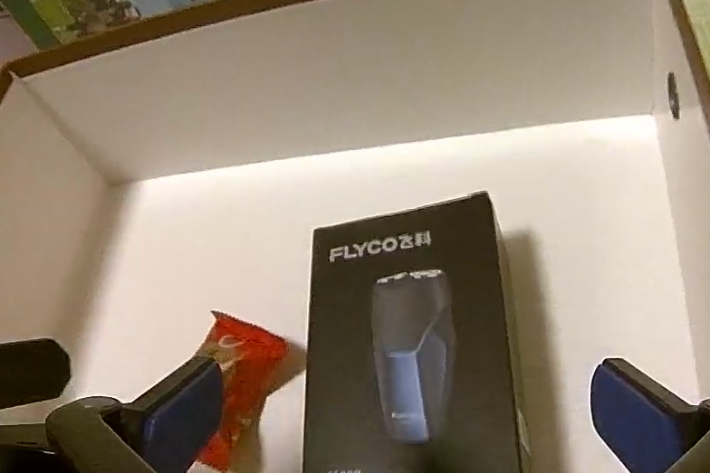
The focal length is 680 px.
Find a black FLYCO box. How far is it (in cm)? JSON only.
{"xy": [411, 414], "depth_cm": 23.4}
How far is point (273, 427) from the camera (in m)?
0.293
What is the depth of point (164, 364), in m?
0.329
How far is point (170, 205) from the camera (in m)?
0.392
